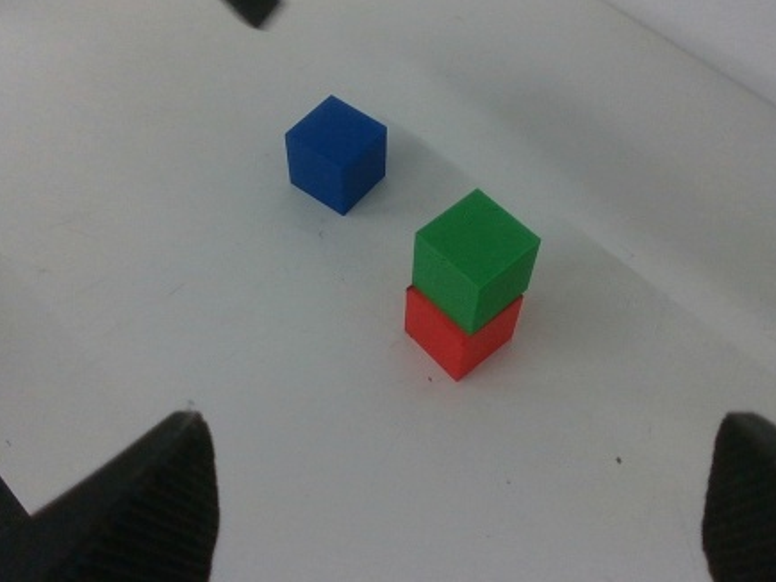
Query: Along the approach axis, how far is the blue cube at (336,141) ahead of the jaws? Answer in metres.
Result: Approximately 0.431 m
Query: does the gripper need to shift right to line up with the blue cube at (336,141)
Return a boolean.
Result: False
